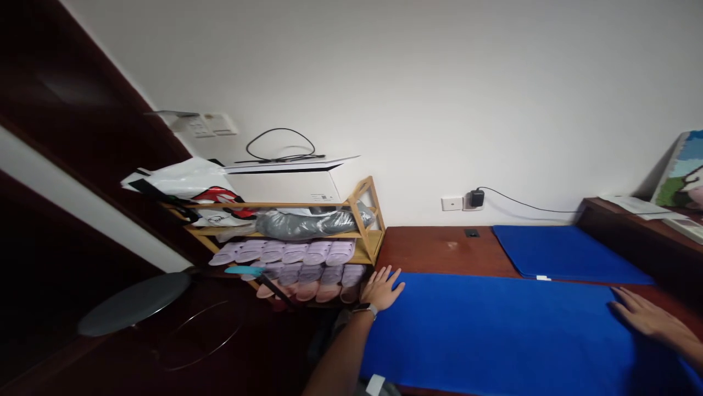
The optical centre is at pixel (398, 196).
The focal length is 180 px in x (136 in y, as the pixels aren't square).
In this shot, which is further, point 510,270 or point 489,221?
point 489,221

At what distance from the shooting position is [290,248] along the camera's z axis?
0.75 metres

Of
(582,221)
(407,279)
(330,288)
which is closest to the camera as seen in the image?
(407,279)

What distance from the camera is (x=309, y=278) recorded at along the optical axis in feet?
2.77

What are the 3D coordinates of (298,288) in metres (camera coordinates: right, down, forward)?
(-0.527, 0.640, 0.928)

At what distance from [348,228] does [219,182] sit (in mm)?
450

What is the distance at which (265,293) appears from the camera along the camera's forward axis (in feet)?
3.06

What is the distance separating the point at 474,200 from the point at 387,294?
51.4cm

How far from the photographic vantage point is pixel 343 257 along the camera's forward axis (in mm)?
685

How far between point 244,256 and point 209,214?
10.58 inches

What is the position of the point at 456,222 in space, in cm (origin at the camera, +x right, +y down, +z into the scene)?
(27.0, 15.8, 82.0)

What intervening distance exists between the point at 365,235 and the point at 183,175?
597 millimetres

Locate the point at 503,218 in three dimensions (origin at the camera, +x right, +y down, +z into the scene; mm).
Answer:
(470, 133, 789)

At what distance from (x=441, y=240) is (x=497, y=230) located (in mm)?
268

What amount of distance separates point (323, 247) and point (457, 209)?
1.976 feet

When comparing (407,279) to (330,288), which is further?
(330,288)

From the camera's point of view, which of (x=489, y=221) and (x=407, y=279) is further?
(x=489, y=221)

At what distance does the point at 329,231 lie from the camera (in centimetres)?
57.0

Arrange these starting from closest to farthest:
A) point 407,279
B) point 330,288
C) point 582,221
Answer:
1. point 407,279
2. point 582,221
3. point 330,288

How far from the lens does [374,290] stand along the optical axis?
1.704ft

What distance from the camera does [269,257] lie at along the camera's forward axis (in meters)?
0.73

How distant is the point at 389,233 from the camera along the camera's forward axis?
83.1 cm

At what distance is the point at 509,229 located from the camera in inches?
31.10
